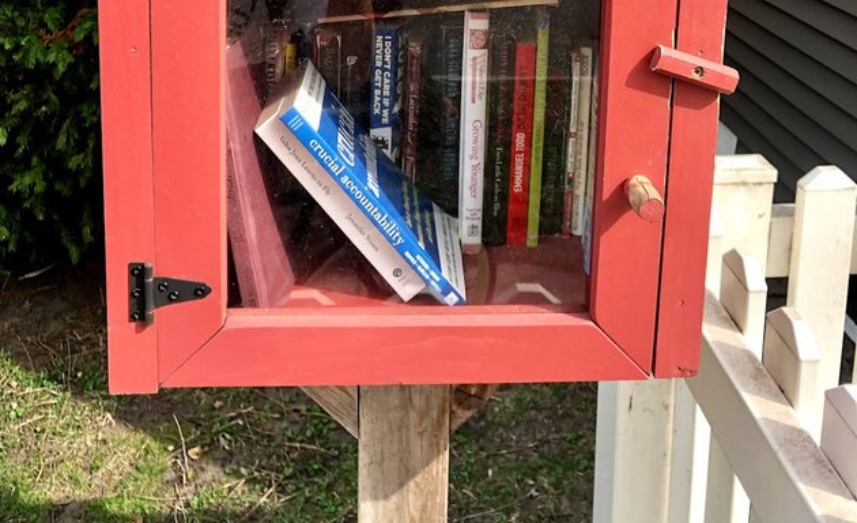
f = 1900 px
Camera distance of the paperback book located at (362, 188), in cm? 174cm.
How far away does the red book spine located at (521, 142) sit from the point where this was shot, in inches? 70in.
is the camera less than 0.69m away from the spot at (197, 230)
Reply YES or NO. NO.
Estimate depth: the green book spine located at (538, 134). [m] 1.77m.
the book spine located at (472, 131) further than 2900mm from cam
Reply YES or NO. NO.
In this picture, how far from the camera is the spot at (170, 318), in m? 1.73m.
